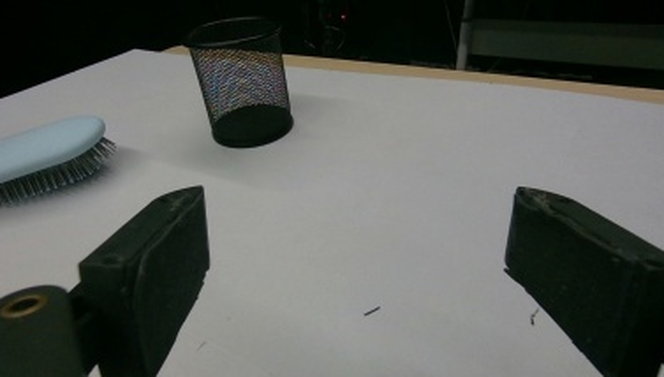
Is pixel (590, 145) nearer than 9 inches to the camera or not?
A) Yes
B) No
B)
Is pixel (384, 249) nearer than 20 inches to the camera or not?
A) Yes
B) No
A)
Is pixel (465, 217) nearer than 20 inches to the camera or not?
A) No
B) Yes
B)
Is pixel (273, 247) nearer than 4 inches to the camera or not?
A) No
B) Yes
A)
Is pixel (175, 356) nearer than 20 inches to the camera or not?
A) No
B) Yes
B)
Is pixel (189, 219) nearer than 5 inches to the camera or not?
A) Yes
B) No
A)
